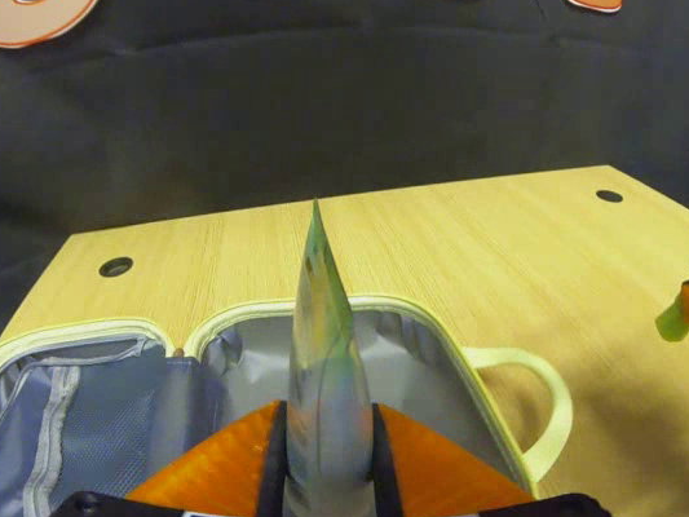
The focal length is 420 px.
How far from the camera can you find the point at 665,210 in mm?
615

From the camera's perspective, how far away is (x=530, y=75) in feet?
1.96

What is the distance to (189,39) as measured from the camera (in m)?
0.47

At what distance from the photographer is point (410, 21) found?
20.02 inches

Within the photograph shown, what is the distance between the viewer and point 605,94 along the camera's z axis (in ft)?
2.06

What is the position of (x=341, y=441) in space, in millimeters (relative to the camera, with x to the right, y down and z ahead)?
(0, 60, 109)

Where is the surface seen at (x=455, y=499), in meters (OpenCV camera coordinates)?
(0.028, 0.069, 0.084)

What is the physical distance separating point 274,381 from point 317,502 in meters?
0.28

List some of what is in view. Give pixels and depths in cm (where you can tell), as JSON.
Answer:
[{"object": "green-and-white tube", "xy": [322, 366]}, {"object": "looped handle", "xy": [539, 392]}, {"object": "open suitcase", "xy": [229, 379], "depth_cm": 37.4}, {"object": "wooden table", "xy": [641, 405], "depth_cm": 30.4}, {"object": "blue-grey mesh pocket", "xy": [74, 432]}]

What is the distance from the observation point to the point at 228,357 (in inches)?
15.05

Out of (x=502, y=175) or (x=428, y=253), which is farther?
(x=502, y=175)

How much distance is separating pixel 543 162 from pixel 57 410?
87.8cm

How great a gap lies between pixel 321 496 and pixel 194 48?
59.7 cm

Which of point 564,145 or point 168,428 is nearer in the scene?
point 168,428

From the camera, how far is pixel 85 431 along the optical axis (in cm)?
27.9

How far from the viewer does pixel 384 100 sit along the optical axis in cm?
59.9

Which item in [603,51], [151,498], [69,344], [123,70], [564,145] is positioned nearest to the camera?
[151,498]

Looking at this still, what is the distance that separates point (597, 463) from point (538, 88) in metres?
0.66
